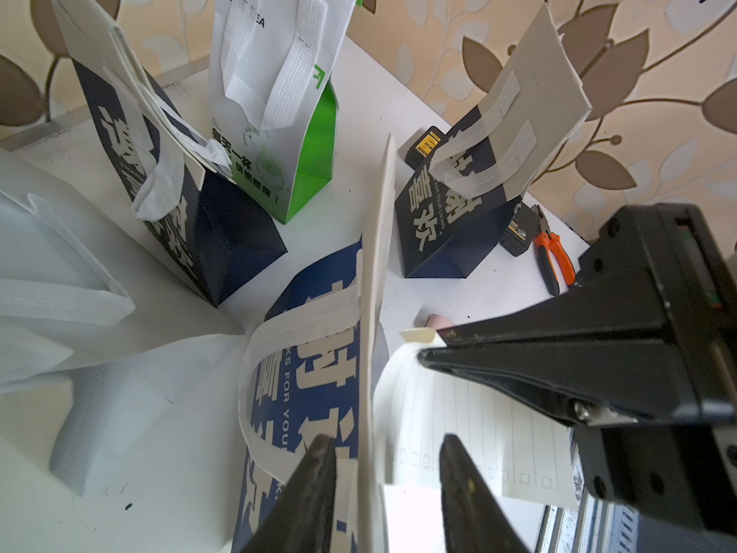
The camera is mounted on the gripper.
Which one's further back, point (621, 348) or point (248, 493)?
Answer:
Point (248, 493).
Which is nearer in depth, point (603, 177) or point (494, 153)?
Answer:
Point (494, 153).
Point (500, 46): less than 700 mm from camera?
Answer:
Yes.
Could you work out the distance between point (494, 153) and point (621, 348)?
Answer:
249 mm.
Is point (221, 184) nearer than 400 mm to the camera or not?
Answer:
Yes.
Judging from the image, how far is point (248, 493) from point (500, 46)?
Answer:
681 mm.
Give me the range from the camera to point (330, 487).
Answer:
89 mm.
